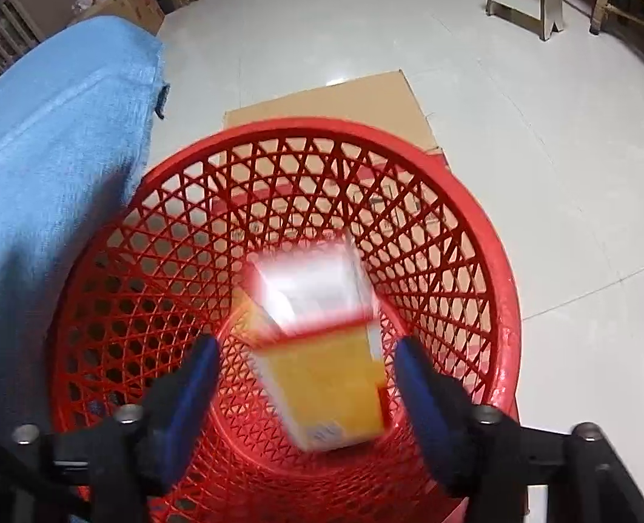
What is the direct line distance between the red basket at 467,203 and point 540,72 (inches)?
45.4
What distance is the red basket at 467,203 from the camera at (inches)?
6.2
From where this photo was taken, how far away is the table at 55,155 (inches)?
7.1
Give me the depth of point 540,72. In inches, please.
36.6
